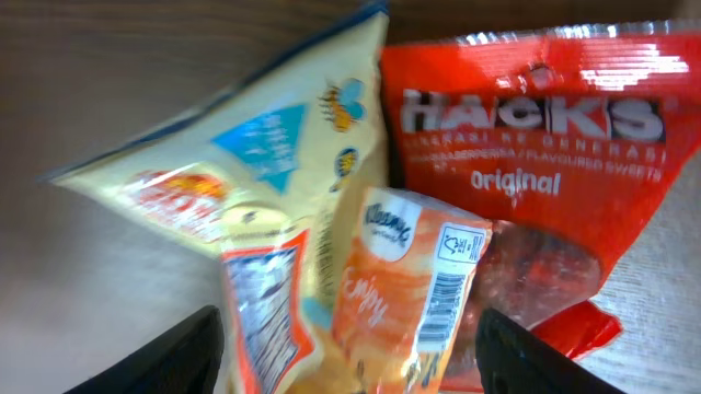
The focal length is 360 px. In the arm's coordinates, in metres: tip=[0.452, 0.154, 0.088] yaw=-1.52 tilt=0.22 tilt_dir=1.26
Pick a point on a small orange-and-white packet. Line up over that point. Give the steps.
Small orange-and-white packet: at (422, 240)
Going straight down, the gripper lands at: (371, 249)
Error right in the picture ≈ 0.018 m
Error up in the picture ≈ 0.007 m
Picture right, in the arm's axes = (cos(yaw), sin(yaw)) = (cos(-1.52), sin(-1.52)) = (0.051, -0.999)
Picture up, in the arm's axes = (-sin(yaw), cos(yaw)) = (0.999, 0.051)
Move = error right · picture right + error up · picture up = 0.018 · (0.051, -0.999) + 0.007 · (0.999, 0.051) = (0.008, -0.018) m
New position = tip + move = (0.452, 0.154) + (0.008, -0.018) = (0.460, 0.136) m
Distance to move = √(0.008² + (-0.018)²) = 0.01970 m
Lined up before the move (within 0.02 m)? 0.01970 < 0.02, so yes
